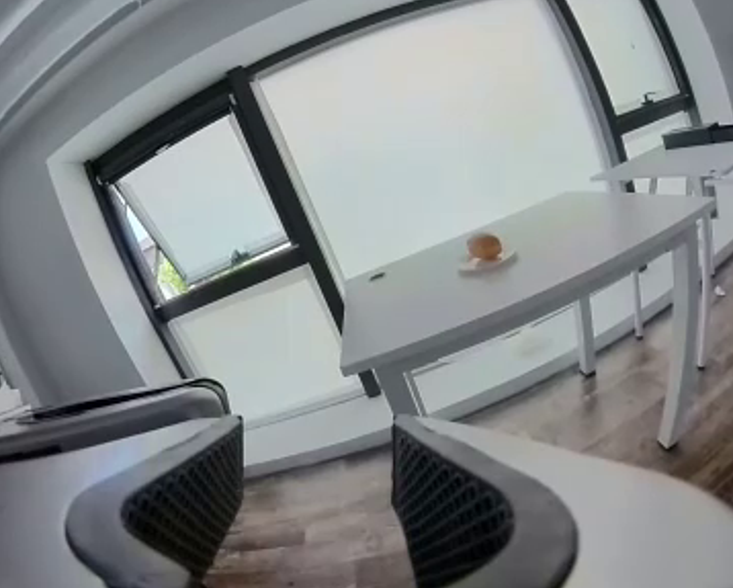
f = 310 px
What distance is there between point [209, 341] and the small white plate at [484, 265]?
~1.34 metres
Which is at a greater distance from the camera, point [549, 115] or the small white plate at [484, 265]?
point [549, 115]
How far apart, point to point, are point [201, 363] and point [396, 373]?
~1.33 metres
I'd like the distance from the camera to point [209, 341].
~1.46 metres
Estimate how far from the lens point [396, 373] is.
~0.57 metres
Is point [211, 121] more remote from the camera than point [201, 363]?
no
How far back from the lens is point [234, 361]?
~1.51 metres
